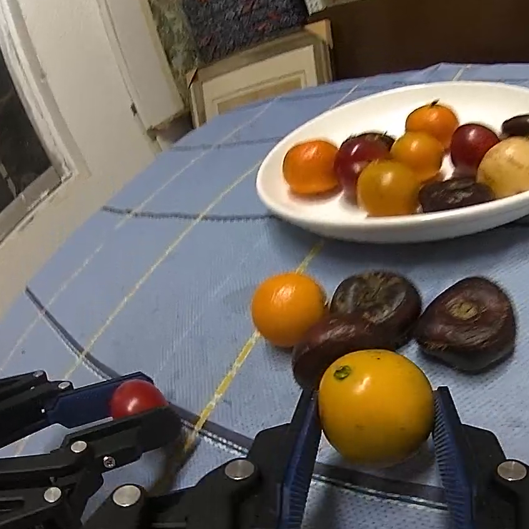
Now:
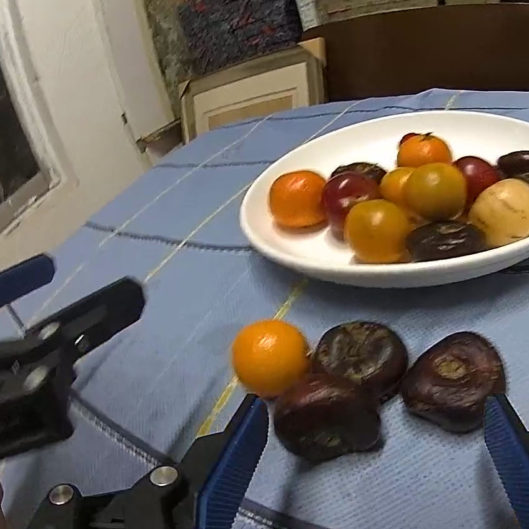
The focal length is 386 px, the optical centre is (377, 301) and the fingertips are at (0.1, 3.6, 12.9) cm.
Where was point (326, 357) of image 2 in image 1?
[343, 304]
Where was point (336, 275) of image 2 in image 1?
[351, 230]
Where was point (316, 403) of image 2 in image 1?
[335, 339]
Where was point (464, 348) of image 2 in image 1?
[475, 291]
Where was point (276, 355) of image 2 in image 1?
[294, 304]
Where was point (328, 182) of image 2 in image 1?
[339, 149]
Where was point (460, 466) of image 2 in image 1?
[474, 405]
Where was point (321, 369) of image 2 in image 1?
[338, 315]
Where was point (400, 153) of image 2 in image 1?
[409, 122]
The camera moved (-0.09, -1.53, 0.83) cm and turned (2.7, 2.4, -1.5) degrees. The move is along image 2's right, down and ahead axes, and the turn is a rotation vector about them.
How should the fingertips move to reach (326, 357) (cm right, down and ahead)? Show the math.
Match in image 1: (343, 304)
Lens distortion: small
Corrected for the turn = (343, 304) rotated by (-2.7, -2.4, 1.5) degrees = (326, 321)
Shift in y = 321 - 357 = -36 px
Pixels from centre = 321 - 301 = 20 px
Depth = (focal length * move down - pixels from centre * move ahead) / shift = (386 * (-1.53) - 20 * 0.83) / (-36) = (-590.58 - 16.6) / (-36) = -607.18 / (-36) = 16.9 cm
Right of the camera = (x - centre x) * depth / focal length = (326 - 377) * 16.9 / 386 = -2.2 cm
Down from the camera = (y - centre y) * depth / focal length = (357 - 301) * 16.9 / 386 = 2.5 cm
From the fingertips = (right, down, depth) - fingertips = (-2.2, 2.5, 16.9) - (0.1, 3.6, 12.9) = (-2.3, -1.1, 4.0) cm
Between the fingers? no
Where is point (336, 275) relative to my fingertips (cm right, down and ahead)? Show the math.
Match in image 1: (351, 230)
Lens distortion: small
Corrected for the turn = (351, 230) rotated by (-2.7, -2.4, 1.5) degrees = (337, 248)
Shift in y = 248 - 275 = -27 px
Pixels from centre = 248 - 301 = -53 px
Depth = (focal length * move down - pixels from centre * move ahead) / shift = (386 * (-1.53) - (-53) * 0.83) / (-27) = (-590.58 - (-43.99)) / (-27) = -546.59 / (-27) = 20.2 cm
Right of the camera = (x - centre x) * depth / focal length = (336 - 377) * 20.2 / 386 = -2.1 cm
Down from the camera = (y - centre y) * depth / focal length = (275 - 301) * 20.2 / 386 = -1.4 cm
From the fingertips = (right, down, depth) - fingertips = (-2.1, -1.4, 20.2) - (0.1, 3.6, 12.9) = (-2.2, -5.0, 7.3) cm
Between the fingers? no
